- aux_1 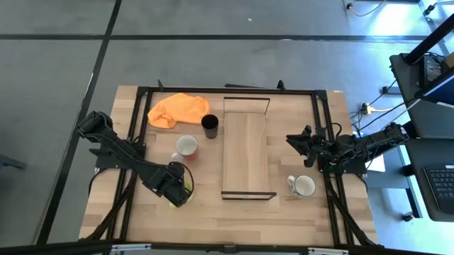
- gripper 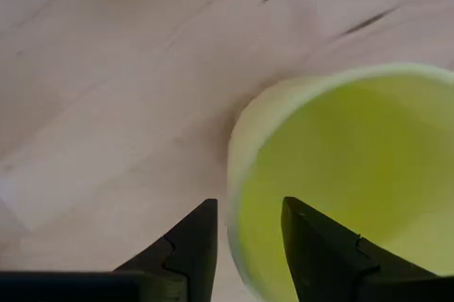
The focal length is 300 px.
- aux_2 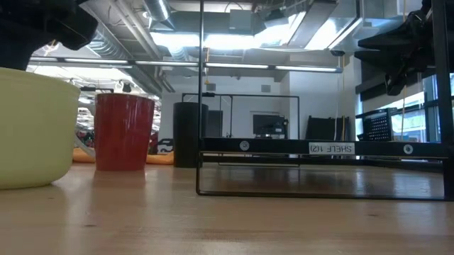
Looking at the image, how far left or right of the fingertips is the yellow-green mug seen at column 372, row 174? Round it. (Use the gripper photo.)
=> Right: 3 inches
